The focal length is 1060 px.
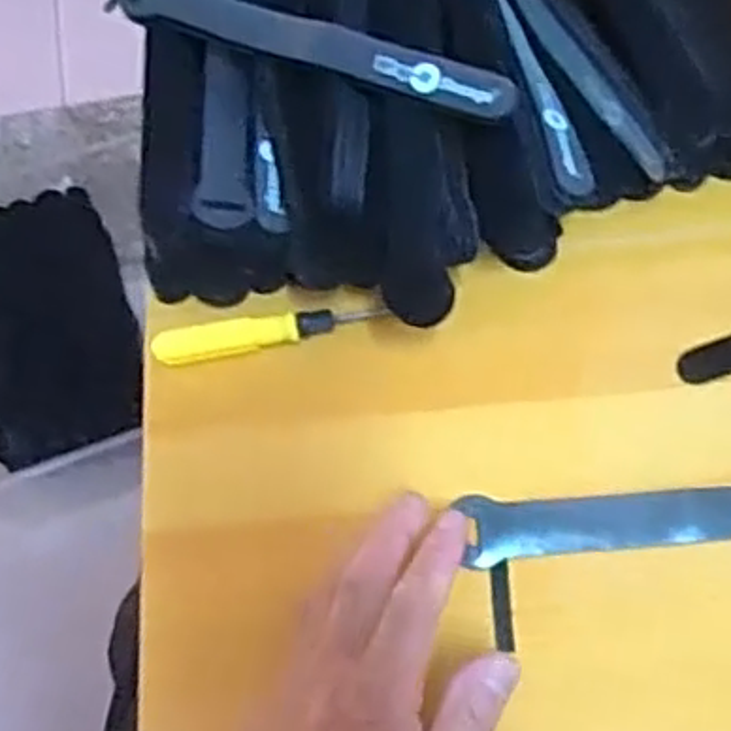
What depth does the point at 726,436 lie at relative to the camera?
47.5 cm

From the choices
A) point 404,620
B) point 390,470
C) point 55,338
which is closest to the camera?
point 404,620

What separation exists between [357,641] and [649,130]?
0.904ft

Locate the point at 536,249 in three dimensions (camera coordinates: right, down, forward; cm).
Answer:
(8.3, -5.6, 51.1)

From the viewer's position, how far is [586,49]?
52.0 centimetres

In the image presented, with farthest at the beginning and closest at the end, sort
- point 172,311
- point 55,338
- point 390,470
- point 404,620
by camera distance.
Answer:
1. point 55,338
2. point 172,311
3. point 390,470
4. point 404,620

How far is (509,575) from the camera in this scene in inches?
18.09

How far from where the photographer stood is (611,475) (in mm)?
478

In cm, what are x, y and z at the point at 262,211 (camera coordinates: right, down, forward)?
(-4.6, -7.0, 50.4)

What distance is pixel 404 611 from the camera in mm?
401

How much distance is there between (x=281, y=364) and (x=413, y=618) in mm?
161

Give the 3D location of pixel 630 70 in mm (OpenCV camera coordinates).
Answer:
(129, -143, 513)

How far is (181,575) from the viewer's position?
0.468 metres

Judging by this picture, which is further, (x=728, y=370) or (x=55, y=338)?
(x=55, y=338)

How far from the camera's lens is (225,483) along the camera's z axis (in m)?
0.483

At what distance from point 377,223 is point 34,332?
2.021 feet

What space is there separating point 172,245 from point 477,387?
6.17 inches

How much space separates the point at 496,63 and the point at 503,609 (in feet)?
0.864

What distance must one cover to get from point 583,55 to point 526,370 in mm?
156

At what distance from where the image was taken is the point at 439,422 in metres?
0.475

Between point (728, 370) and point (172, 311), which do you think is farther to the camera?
point (172, 311)

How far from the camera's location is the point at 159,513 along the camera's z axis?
48.2cm
